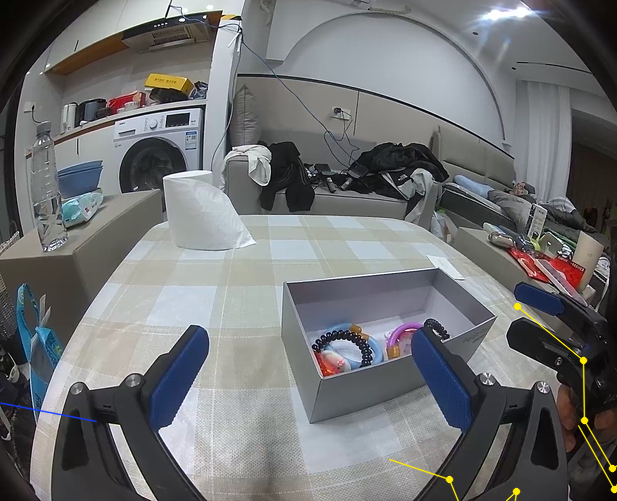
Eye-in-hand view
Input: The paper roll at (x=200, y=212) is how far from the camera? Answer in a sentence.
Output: I'd say 13.7 inches.
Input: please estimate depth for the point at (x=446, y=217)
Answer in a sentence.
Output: I'd say 70.8 inches.
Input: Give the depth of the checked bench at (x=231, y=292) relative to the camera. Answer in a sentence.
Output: The checked bench at (x=231, y=292) sits about 10.9 inches away.
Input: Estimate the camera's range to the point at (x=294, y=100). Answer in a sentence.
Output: I'd estimate 61.1 inches.
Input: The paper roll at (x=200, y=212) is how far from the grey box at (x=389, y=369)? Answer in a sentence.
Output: That's roughly 13.5 inches.
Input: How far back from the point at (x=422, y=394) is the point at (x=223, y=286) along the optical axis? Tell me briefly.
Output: Around 4.7 inches, I think.
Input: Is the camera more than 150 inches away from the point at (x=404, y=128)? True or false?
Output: false
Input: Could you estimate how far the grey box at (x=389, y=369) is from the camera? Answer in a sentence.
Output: I'd say 5.3 inches.
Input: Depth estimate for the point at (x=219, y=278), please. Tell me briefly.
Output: Roughly 11.9 inches.
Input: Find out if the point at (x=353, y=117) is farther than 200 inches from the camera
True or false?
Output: false
